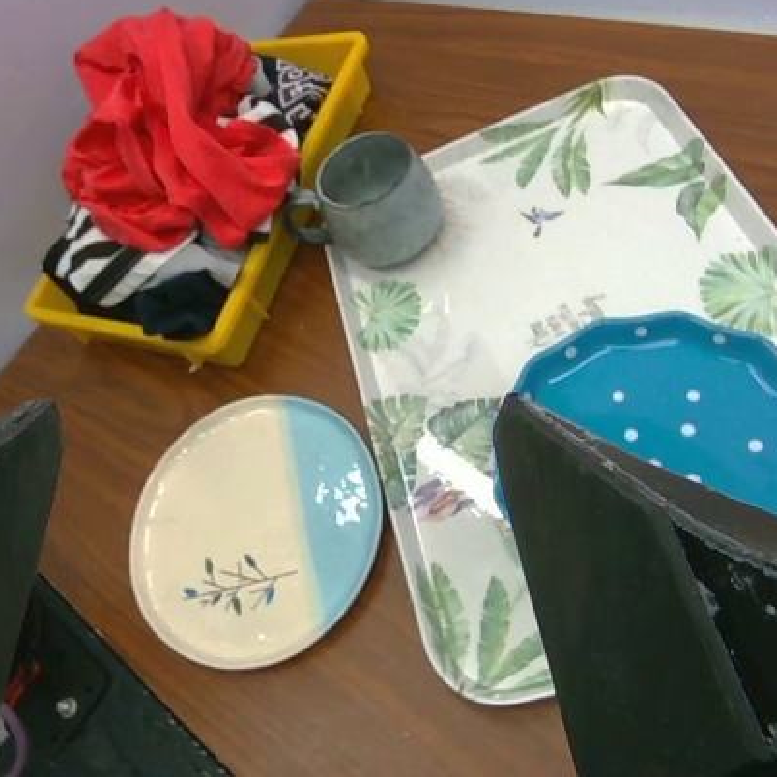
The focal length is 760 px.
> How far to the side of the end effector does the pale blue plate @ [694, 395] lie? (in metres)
Around 0.263 m to the right.
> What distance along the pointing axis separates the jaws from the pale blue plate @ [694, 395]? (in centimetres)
Close to 19.1 cm.
